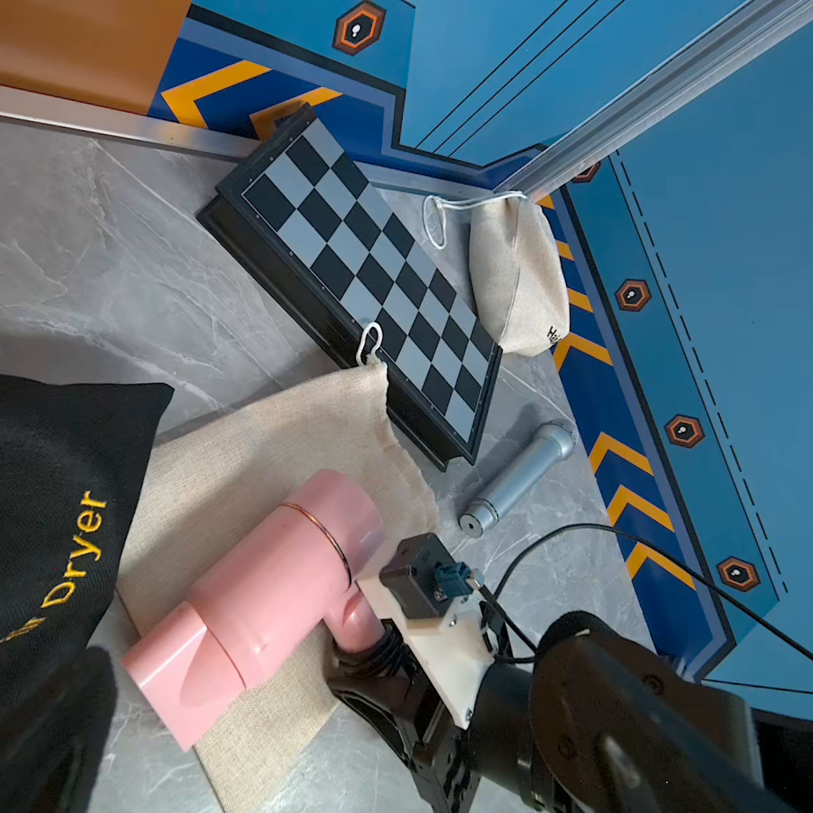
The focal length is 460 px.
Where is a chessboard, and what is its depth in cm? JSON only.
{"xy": [312, 231], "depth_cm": 38.9}
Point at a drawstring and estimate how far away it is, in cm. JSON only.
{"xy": [433, 205], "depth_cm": 59.1}
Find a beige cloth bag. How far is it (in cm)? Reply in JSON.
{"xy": [221, 475], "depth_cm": 32.2}
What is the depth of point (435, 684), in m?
0.26
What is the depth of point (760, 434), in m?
0.61
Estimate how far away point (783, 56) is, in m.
0.54
